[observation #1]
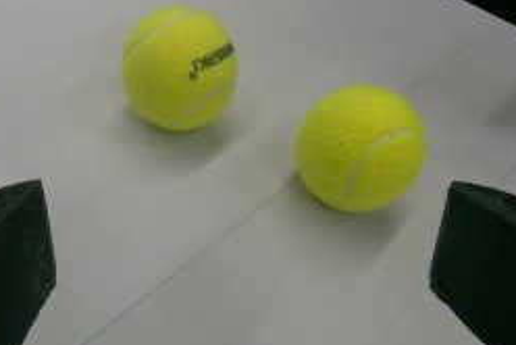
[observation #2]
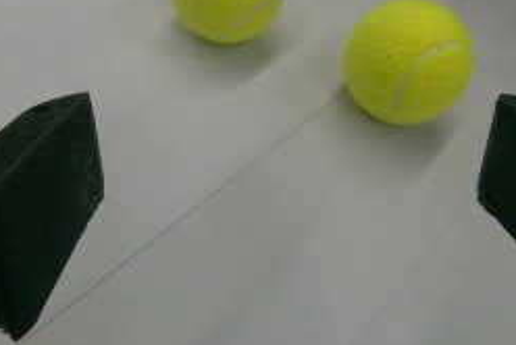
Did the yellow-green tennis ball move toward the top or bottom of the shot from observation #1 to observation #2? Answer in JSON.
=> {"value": "top"}
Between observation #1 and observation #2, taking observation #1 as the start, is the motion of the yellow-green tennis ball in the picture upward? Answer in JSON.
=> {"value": "yes"}
